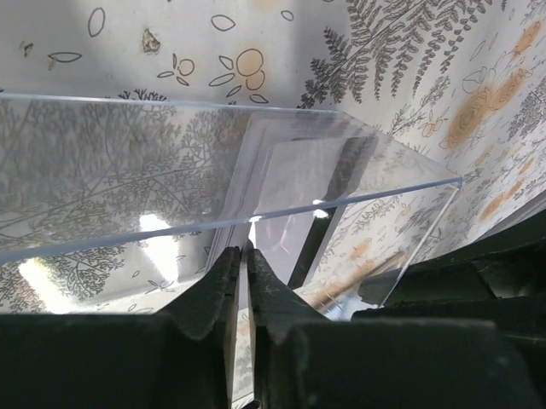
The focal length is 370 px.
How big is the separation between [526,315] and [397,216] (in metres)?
0.17

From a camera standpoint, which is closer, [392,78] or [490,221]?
[392,78]

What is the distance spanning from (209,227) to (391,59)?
11.5cm

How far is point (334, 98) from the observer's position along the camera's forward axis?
0.17 meters

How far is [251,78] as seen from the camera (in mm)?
134

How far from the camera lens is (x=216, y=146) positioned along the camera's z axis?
142mm

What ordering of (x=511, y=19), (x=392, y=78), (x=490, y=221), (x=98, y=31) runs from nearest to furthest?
1. (x=98, y=31)
2. (x=392, y=78)
3. (x=511, y=19)
4. (x=490, y=221)

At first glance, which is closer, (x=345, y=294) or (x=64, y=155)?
(x=64, y=155)

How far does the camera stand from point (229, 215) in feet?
0.52

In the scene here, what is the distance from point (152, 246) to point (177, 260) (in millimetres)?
18

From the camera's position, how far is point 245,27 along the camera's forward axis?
0.12 metres

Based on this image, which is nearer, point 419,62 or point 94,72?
point 94,72

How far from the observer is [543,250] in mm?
137

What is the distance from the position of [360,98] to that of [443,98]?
0.08 metres

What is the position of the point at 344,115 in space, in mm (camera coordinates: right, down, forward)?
(33, -42, 175)

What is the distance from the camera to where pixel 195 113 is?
0.419 feet

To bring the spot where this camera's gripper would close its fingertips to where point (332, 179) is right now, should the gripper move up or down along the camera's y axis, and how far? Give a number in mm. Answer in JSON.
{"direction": "up", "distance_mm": 30}

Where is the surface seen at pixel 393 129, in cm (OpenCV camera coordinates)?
(6.8, -4.2, 21.2)

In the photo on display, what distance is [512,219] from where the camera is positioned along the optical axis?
0.55m

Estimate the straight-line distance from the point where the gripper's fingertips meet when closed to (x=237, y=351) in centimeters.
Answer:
14.5

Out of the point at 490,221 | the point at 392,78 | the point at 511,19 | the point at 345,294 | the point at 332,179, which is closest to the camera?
the point at 332,179

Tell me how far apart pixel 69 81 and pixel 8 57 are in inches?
0.59

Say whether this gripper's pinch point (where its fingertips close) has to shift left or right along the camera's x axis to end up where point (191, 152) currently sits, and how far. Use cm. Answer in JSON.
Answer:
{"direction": "left", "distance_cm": 1.8}

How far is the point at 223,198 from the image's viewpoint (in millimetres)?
160

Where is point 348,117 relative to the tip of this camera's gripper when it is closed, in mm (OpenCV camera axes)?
(48, -61, 26)

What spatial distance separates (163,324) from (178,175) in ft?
0.36

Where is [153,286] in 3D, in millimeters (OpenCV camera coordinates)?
(-55, 38, 167)
